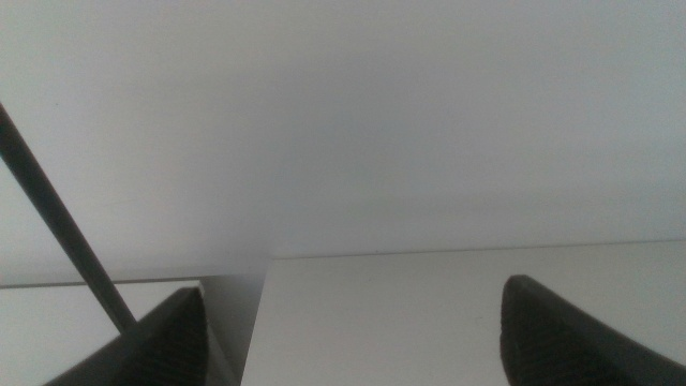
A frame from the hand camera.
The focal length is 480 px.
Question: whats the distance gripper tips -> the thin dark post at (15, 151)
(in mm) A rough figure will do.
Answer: Approximately 287 mm.

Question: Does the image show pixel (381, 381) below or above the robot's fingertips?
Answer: Below.

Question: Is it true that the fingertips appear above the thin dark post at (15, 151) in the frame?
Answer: No.

